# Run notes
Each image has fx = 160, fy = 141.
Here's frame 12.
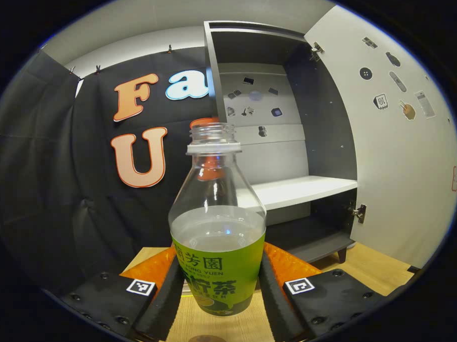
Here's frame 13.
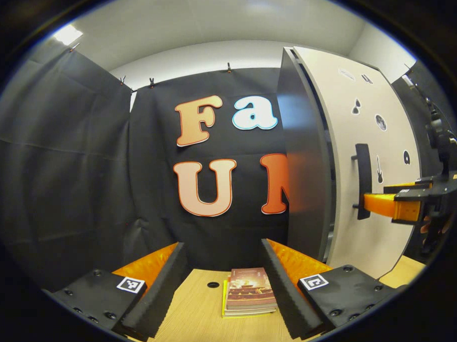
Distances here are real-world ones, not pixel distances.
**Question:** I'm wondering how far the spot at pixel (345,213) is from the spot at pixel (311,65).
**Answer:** 0.426 m.

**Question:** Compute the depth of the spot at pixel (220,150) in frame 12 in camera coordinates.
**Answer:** 0.087 m.

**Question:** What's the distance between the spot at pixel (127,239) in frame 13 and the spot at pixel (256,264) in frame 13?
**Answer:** 0.688 m.

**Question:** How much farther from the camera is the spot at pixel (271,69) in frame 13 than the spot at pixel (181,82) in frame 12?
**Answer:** 0.107 m.

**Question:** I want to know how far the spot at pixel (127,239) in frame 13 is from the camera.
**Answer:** 0.638 m.

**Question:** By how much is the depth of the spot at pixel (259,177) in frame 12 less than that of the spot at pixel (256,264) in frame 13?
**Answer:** 0.098 m.

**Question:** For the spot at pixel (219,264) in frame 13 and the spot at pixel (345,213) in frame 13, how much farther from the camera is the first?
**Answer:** 0.481 m.

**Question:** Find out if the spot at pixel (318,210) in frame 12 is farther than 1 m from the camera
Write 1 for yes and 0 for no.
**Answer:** 0

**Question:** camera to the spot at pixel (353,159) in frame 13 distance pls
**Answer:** 0.259 m.

